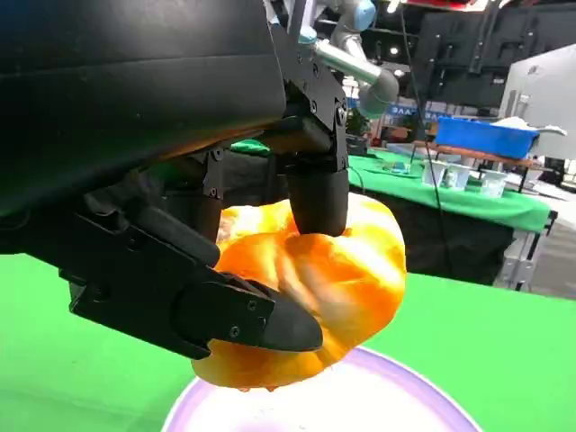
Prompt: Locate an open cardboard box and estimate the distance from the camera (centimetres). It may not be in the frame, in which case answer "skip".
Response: skip

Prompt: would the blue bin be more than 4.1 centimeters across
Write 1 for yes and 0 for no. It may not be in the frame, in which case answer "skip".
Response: 1

